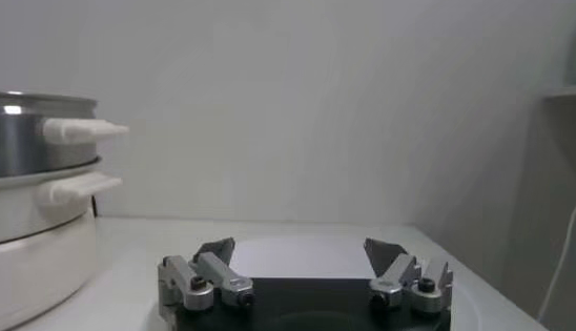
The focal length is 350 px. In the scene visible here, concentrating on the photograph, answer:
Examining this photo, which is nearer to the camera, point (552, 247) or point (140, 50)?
point (140, 50)

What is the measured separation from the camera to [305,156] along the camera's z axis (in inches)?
26.78

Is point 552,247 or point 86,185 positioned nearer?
point 86,185

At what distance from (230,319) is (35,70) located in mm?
731

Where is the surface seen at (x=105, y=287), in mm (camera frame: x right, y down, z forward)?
(-222, 148, 414)

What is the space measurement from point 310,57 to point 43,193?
1.598 ft

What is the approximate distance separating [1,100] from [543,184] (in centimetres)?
87.7

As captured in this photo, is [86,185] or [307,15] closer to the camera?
[86,185]

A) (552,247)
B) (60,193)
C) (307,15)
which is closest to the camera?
(60,193)

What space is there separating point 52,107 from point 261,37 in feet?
1.337

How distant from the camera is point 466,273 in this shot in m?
0.486

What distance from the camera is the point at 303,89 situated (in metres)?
0.660

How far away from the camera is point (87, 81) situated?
65.2 cm

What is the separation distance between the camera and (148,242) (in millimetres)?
569

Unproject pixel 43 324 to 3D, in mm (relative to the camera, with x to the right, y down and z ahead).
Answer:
(-243, 157, 336)

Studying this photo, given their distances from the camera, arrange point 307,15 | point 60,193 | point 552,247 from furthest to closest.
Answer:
point 552,247
point 307,15
point 60,193

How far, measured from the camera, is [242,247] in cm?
49.5

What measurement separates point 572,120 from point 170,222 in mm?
819

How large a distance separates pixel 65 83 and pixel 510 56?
2.806 feet

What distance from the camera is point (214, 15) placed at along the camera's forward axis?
63.7 cm

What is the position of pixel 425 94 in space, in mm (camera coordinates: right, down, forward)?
(265, -138, 666)

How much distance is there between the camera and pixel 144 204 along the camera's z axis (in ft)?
2.257

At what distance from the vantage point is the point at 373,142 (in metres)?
0.679
